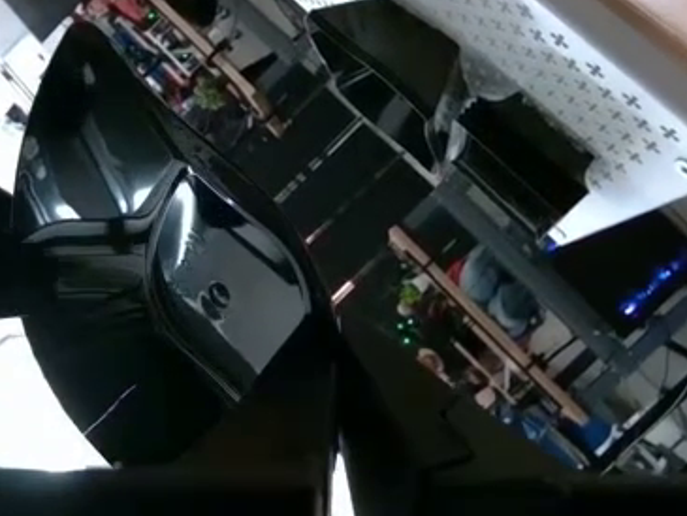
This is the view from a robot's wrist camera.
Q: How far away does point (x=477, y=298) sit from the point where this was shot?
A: 3.28 m
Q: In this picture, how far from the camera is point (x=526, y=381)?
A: 3.35 m
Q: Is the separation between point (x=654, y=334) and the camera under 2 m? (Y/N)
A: N
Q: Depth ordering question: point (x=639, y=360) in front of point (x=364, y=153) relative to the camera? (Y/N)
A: Y
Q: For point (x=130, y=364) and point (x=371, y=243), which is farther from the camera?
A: Point (x=371, y=243)
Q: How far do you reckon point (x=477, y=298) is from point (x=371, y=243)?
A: 0.68 m
